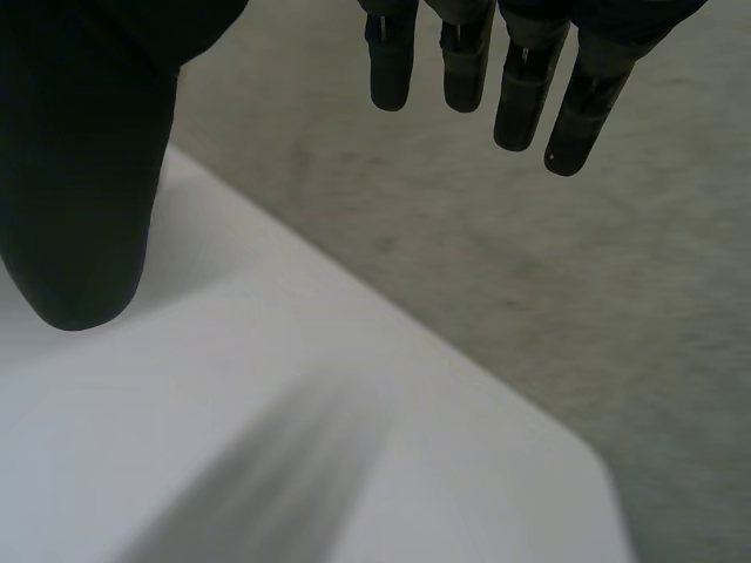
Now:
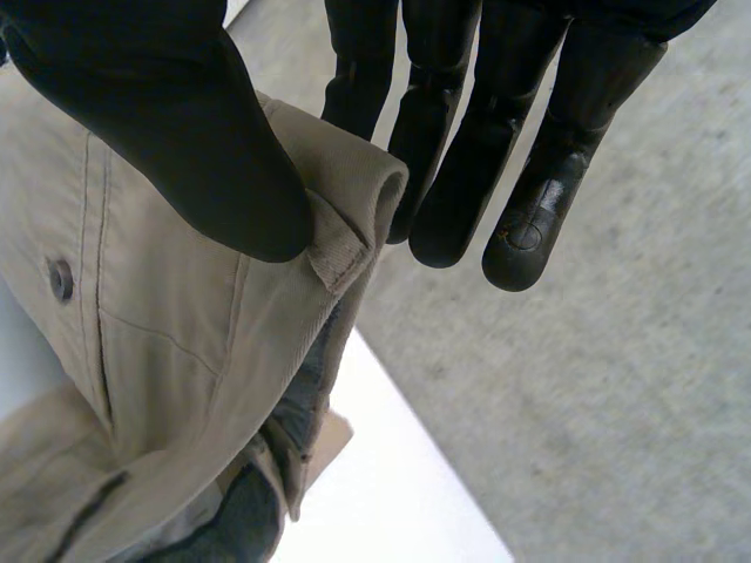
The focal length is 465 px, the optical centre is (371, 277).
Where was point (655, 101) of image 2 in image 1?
out of view
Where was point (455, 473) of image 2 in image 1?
[435, 334]
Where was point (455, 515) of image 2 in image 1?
[444, 370]
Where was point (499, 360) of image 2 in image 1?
[442, 209]
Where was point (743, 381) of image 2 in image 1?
[679, 142]
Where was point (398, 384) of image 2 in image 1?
[352, 270]
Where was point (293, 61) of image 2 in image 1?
out of view
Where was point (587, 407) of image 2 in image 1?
[539, 224]
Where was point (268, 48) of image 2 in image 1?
out of view
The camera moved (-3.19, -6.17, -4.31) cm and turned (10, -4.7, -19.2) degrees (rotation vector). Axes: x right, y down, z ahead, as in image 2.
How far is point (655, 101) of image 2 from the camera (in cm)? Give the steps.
In image 1: out of view, so can't triangulate
Depth ~ 62.4 cm
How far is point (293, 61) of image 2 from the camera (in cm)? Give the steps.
In image 1: out of view, so can't triangulate
Depth ~ 86.5 cm
